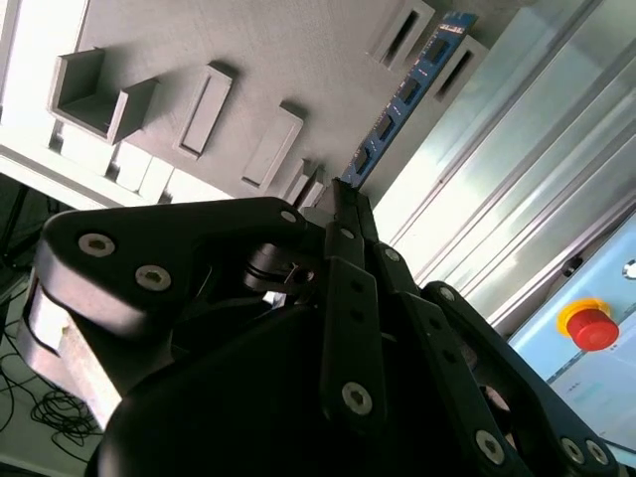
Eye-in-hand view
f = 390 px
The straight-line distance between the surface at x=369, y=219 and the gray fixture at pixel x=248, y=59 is 14.2 cm.
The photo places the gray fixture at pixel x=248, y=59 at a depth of 22.8 cm.
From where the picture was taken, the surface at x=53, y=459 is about 166.5 cm away.
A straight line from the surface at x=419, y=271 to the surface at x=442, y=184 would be 7.3 cm long.
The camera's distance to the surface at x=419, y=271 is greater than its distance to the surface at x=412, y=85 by 14.6 cm.
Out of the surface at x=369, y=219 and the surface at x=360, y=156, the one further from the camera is the surface at x=360, y=156.
